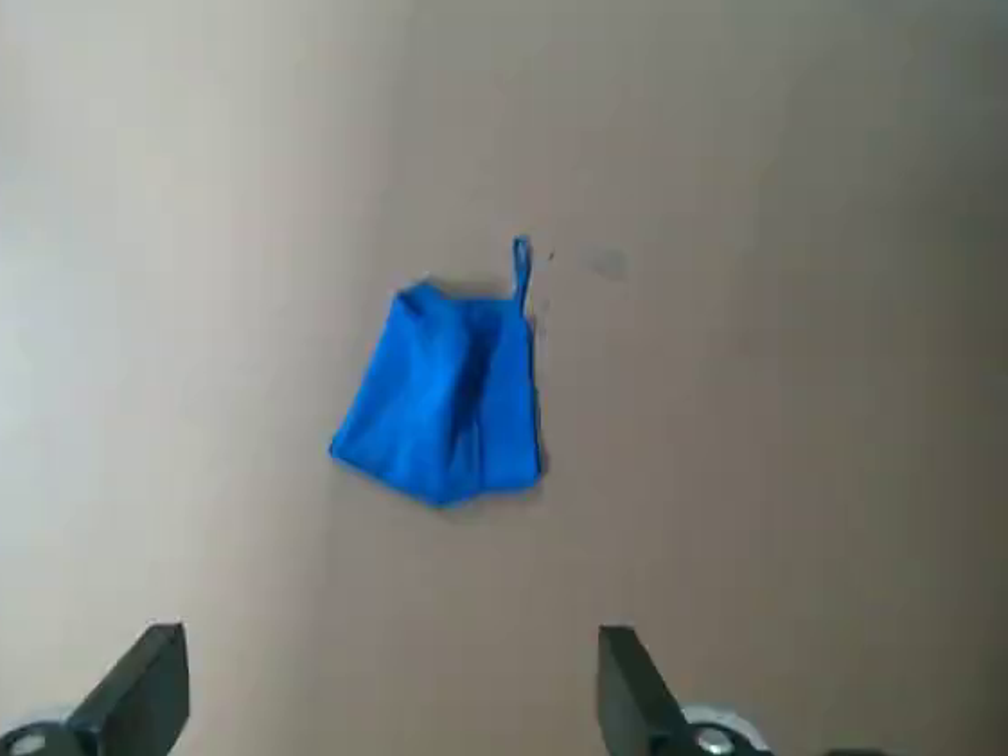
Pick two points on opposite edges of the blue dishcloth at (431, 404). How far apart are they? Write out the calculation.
True size ≈ 16.8 cm
Edge pixels: (427, 283), (436, 503)
Apparent size = √((436 − 427)² + (503 − 283)²) = 220 px
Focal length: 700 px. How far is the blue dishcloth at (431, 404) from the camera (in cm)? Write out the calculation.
Depth = focal length × true size / apparent size = 700 × 16.8 / 220 = 53.5 cm
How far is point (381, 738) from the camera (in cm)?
57.2
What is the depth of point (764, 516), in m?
0.58
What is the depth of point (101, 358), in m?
0.49
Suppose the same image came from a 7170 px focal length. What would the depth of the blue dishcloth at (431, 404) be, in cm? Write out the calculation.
Depth = focal length × true size / apparent size = 7170 × 16.8 / 220 = 547.5 cm
